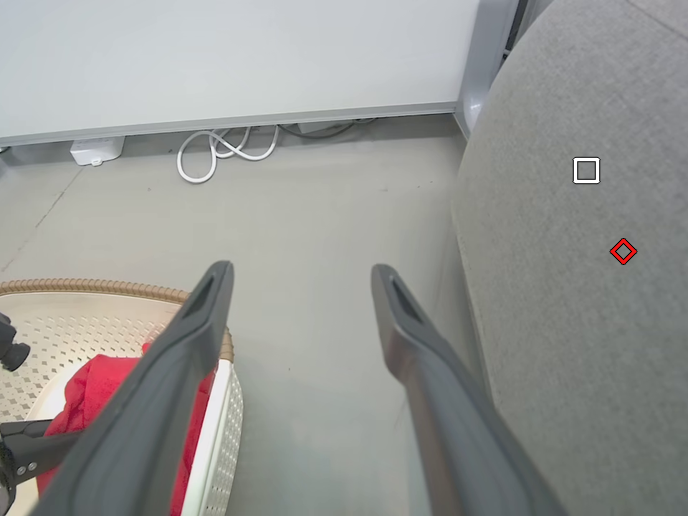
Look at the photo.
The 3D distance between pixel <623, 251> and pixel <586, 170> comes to 5 centimeters.
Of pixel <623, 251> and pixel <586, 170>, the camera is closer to pixel <623, 251>.
